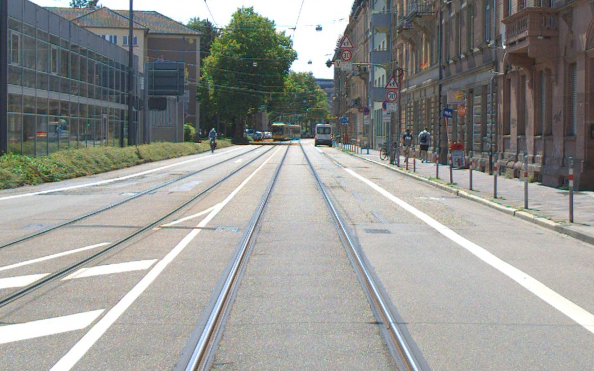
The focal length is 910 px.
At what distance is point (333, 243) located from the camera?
1274 cm

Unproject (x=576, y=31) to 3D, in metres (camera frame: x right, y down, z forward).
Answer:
(7.51, -3.93, 23.93)

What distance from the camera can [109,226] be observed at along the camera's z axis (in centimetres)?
1479

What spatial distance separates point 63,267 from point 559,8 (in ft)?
61.5

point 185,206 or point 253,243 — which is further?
point 185,206

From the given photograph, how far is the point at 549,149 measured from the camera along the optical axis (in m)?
26.8

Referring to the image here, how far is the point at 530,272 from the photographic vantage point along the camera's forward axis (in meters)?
10.3

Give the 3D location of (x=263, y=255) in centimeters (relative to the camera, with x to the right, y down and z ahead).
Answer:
(-42, 84, 1160)

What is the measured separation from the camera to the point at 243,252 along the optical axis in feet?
38.9

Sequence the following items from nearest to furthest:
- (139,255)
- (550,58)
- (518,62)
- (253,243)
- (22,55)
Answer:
(139,255), (253,243), (550,58), (518,62), (22,55)

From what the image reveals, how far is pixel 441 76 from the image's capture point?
46331 millimetres

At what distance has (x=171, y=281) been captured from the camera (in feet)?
31.1

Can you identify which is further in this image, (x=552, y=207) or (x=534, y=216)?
(x=552, y=207)

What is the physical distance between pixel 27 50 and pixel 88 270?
35.0 meters

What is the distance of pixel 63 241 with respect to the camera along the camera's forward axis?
12.8 meters

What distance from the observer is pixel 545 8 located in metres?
25.5

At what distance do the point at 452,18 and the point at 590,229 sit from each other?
2950cm

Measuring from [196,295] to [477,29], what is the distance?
99.1ft

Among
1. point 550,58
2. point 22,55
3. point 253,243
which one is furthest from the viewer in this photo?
point 22,55

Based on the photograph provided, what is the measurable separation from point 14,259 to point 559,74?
18594 mm

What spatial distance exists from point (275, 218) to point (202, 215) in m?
1.36

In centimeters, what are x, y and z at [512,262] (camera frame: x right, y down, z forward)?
(268, 92, 1128)

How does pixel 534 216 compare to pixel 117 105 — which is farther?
pixel 117 105
